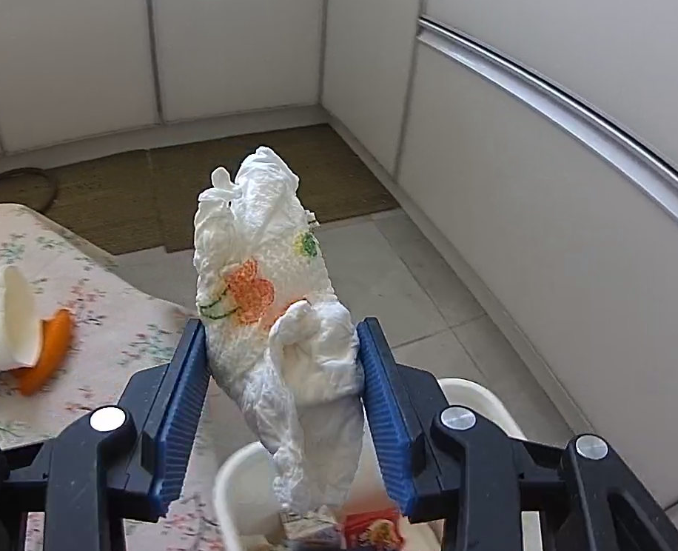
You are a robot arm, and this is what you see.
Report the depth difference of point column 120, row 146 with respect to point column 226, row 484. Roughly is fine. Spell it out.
seven hundred nine millimetres

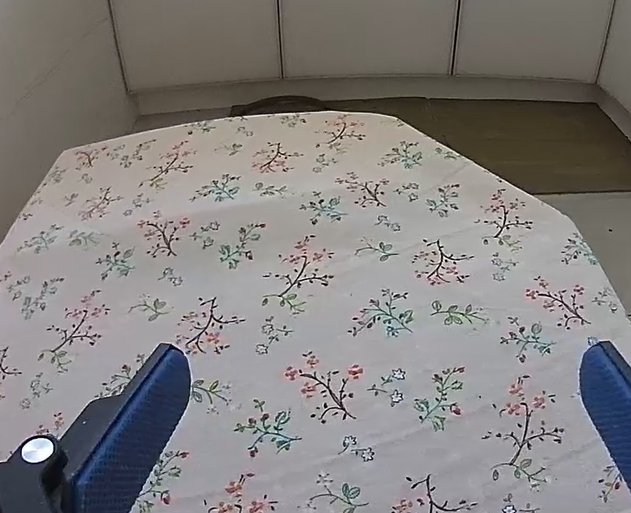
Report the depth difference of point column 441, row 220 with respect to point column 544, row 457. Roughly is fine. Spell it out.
one hundred seventy-one millimetres

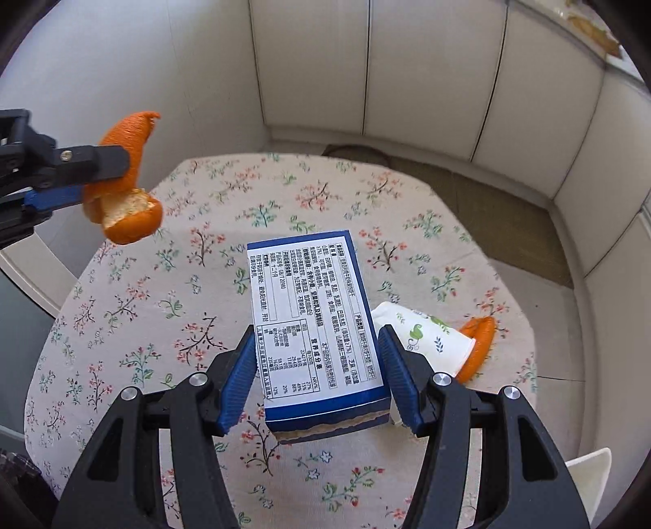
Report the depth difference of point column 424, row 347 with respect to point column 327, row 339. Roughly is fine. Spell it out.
fifty-nine millimetres

